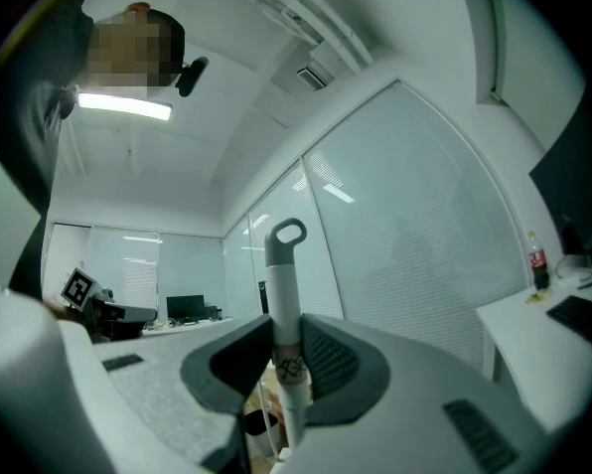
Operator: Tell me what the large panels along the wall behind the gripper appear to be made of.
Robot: Glass, with blinds behind it
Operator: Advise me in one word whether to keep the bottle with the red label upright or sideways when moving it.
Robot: Upright
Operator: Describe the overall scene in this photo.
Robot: A wide-angle view shows a bright white office-like room with large glass panels with blinds, desks and a monitor in the background. In front, dark gripper jaws hold an upright pale rod with a grey loop at its top. A person in dark clothing leans in at the upper left, and a bottle with a red label stands on a white desk at the right.
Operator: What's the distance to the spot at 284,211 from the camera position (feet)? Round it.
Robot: 5 feet
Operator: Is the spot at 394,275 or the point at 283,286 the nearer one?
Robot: the point at 283,286
